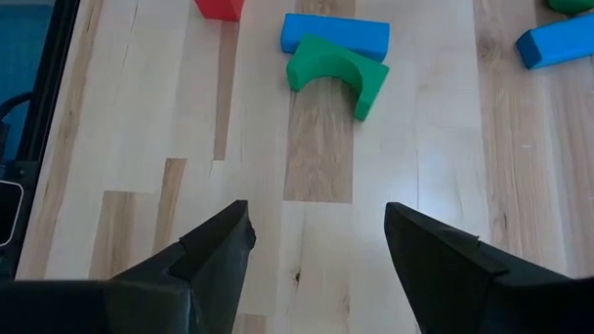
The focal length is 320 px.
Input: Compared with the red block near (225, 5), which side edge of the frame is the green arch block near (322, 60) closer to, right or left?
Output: Right.
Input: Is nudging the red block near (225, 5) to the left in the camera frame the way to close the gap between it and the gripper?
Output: No.
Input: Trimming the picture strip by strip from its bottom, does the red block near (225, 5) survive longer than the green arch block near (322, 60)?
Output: Yes.
